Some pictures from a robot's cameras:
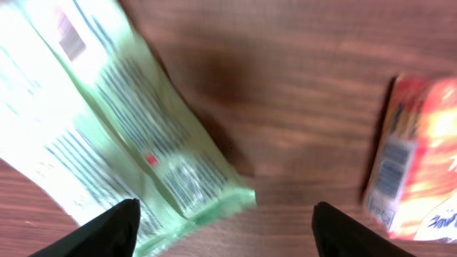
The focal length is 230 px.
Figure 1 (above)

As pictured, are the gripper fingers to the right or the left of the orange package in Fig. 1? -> Left.
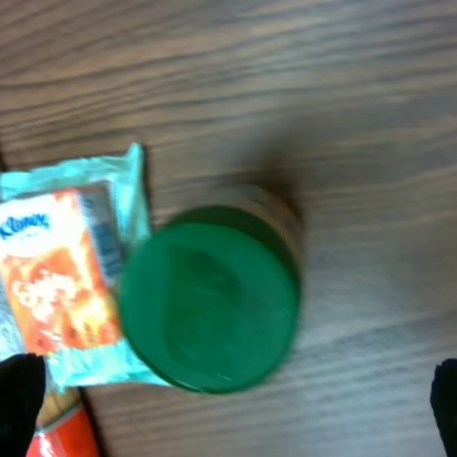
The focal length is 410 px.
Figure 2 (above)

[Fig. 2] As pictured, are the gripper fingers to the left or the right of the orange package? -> Right.
